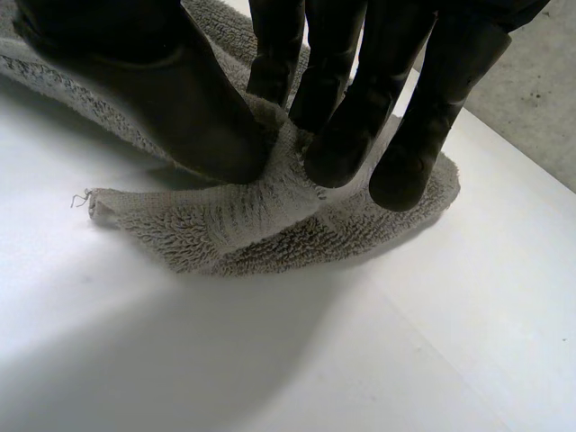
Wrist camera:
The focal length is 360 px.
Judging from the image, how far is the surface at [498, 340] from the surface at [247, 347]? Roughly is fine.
6 in
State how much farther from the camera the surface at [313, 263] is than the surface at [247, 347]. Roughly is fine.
2 in
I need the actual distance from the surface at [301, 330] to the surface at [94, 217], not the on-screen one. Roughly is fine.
4 in
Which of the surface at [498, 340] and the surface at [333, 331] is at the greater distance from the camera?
The surface at [498, 340]
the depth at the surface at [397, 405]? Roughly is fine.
6 in
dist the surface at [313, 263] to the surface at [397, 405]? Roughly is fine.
3 in
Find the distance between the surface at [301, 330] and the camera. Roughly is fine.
6 in
